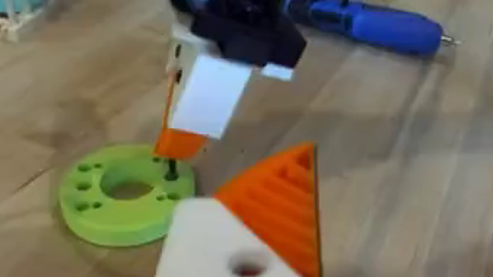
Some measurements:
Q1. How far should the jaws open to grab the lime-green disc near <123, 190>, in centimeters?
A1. 8.8 centimeters.

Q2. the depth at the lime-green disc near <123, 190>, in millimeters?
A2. 389 millimeters.

